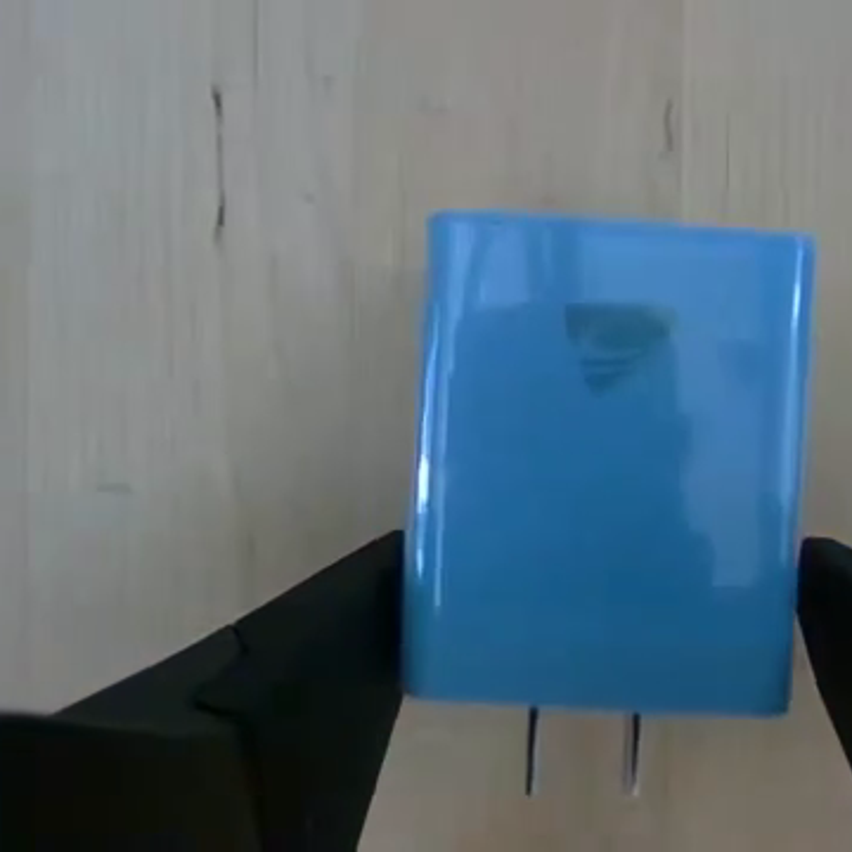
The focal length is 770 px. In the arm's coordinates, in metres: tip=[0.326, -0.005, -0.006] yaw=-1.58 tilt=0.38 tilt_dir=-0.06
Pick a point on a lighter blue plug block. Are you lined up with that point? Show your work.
Lighter blue plug block: at (599, 592)
Where the gripper would land: (605, 567)
Offset right in the picture ~ -0.004 m
Offset up in the picture ~ 0.002 m
Picture right, in the arm's axes = (cos(yaw), sin(yaw)) = (cos(-1.58), sin(-1.58)) = (-0.009, -1.000)
Picture up, in the arm's axes = (-sin(yaw), cos(yaw)) = (1.000, -0.009)
Move = offset right * picture right + offset up * picture up = -0.004 * (-0.009, -1.000) + 0.002 * (1.000, -0.009) = (0.002, 0.004) m
New position = tip + move = (0.326, -0.005) + (0.002, 0.004) = (0.328, -0.001) m
Length of the move = sqrt(0.002**2 + 0.004**2) = 0.004 m
Lined up (within 0.02 m)? 0.004 < 0.02, so yes
